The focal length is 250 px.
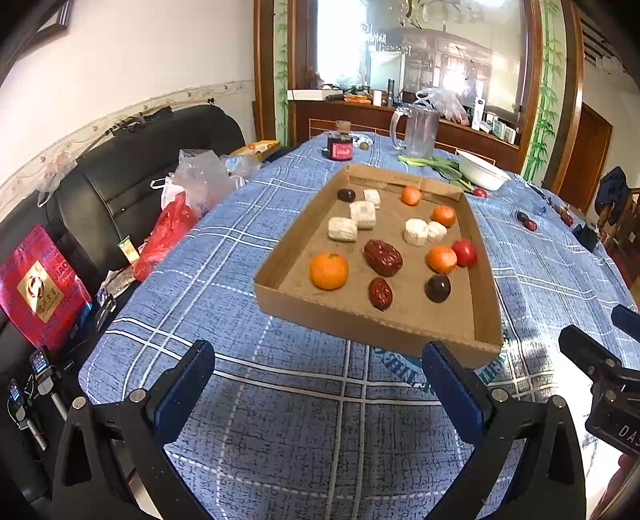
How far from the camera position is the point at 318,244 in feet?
0.917

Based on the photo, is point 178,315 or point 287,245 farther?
point 287,245

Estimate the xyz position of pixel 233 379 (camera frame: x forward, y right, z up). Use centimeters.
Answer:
(15.4, -6.1, -7.8)

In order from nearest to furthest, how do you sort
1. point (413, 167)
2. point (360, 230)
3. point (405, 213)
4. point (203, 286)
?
point (203, 286) → point (360, 230) → point (405, 213) → point (413, 167)

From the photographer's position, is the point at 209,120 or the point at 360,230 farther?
the point at 209,120

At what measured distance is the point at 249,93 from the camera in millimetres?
1361

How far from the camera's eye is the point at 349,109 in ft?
3.298

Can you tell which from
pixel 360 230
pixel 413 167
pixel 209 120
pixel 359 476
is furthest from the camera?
pixel 209 120

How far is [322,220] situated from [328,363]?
0.196 meters

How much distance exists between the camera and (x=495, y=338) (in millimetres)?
156

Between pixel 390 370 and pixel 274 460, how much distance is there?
10.7 cm

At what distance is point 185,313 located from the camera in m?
0.188

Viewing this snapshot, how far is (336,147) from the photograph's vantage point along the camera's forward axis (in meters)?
0.486

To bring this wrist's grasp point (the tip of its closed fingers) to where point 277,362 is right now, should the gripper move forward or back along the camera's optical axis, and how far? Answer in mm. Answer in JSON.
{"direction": "forward", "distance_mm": 41}

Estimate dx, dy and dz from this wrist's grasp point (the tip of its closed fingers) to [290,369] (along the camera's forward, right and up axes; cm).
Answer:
(3.8, -2.1, -3.8)

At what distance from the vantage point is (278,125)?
1.417 meters

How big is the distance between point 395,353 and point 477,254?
0.162 meters

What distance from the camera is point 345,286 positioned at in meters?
0.231

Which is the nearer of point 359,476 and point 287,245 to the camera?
point 359,476

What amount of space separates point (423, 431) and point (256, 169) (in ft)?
3.549

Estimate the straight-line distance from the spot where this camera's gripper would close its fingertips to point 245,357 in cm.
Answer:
7.5

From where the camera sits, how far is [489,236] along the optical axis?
0.308 m

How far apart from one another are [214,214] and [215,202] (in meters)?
0.492

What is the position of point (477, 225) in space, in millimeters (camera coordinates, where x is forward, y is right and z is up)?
(264, 203, 56)

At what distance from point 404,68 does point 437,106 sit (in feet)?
9.352

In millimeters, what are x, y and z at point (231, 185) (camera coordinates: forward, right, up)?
(803, -312, 298)

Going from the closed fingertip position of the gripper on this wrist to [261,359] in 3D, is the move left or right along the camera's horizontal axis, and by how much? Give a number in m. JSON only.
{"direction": "left", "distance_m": 0.042}
